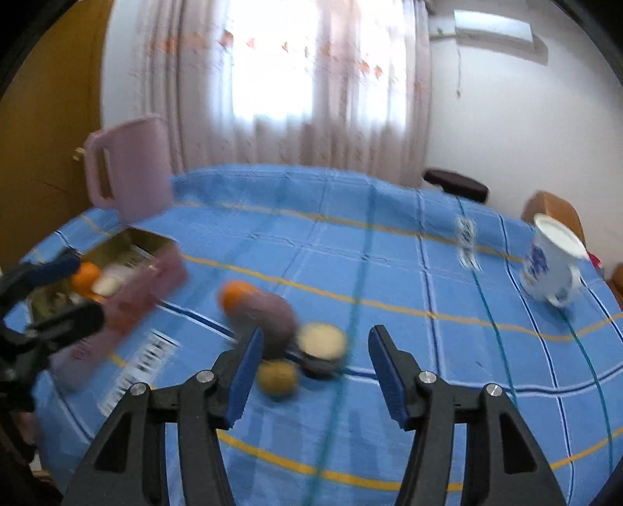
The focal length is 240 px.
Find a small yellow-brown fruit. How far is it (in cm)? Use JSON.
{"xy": [277, 376], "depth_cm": 14.1}
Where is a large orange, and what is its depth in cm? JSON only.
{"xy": [234, 290], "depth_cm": 19.2}
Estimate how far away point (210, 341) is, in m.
0.180
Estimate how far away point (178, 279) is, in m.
0.232
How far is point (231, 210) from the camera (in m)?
0.397
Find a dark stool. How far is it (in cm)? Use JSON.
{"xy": [457, 185], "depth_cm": 154.9}
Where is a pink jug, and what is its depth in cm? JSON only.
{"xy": [137, 146], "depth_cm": 31.7}
